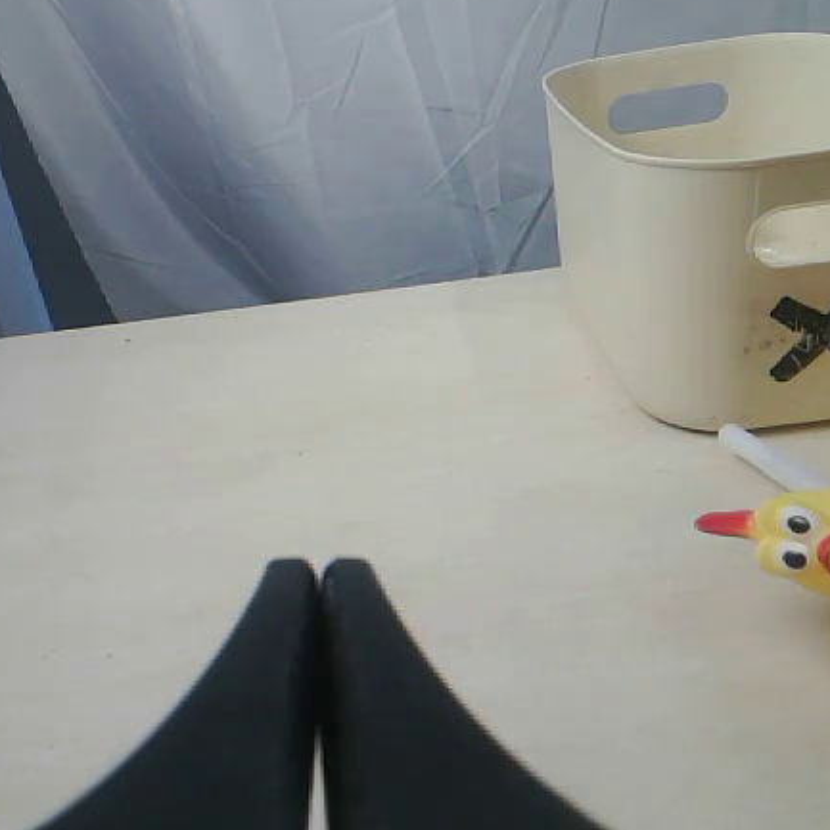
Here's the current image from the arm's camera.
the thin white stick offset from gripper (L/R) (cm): right by 20.4
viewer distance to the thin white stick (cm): 45.5
